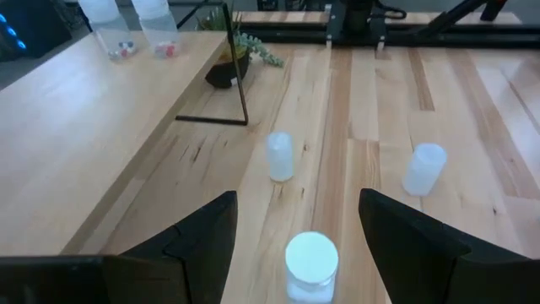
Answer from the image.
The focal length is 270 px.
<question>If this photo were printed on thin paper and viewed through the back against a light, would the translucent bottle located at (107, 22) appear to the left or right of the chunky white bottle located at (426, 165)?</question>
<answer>Right.</answer>
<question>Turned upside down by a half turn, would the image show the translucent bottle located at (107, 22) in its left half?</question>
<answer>No.</answer>
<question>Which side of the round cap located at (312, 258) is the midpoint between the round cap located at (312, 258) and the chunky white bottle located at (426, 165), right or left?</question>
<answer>Right.</answer>
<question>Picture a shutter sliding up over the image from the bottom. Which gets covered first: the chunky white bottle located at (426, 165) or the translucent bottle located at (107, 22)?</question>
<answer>The chunky white bottle.</answer>
